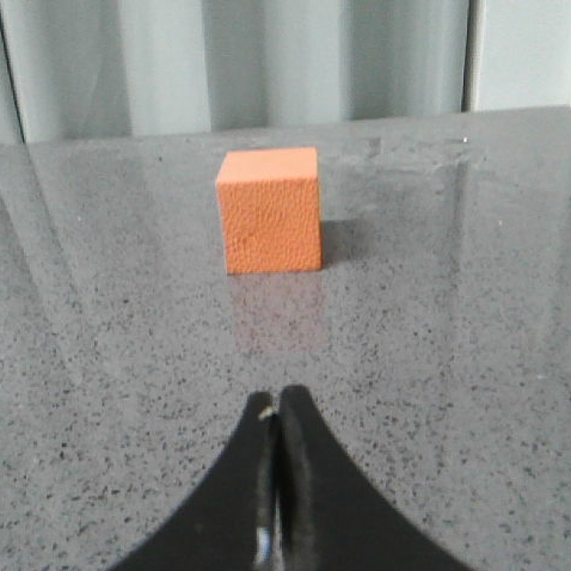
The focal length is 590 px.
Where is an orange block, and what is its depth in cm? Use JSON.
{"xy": [268, 185], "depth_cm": 33.7}
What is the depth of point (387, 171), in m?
0.528
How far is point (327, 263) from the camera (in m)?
0.367
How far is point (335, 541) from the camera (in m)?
0.066
